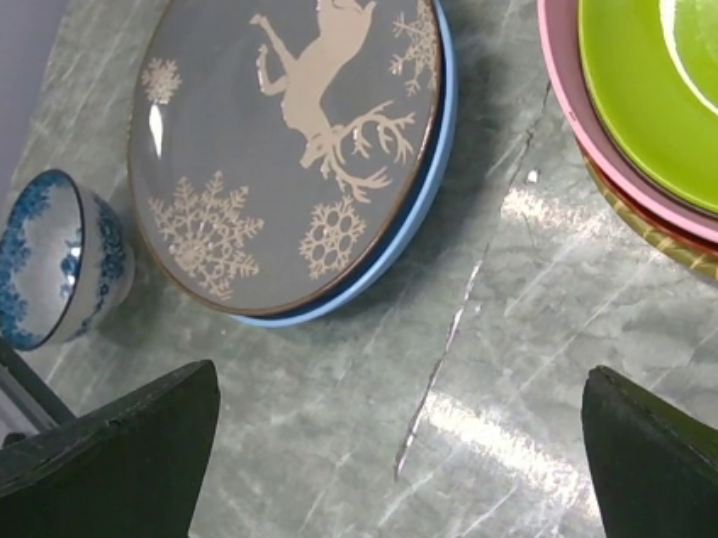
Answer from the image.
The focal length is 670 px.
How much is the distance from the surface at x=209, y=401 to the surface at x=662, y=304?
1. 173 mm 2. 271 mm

1.

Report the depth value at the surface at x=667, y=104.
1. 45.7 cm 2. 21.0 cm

2.

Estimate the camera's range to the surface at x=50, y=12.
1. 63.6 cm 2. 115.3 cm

1.

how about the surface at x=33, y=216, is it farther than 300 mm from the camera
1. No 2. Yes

2.

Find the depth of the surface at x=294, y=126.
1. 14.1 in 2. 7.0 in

1.

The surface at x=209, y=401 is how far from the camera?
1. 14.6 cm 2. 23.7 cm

1.

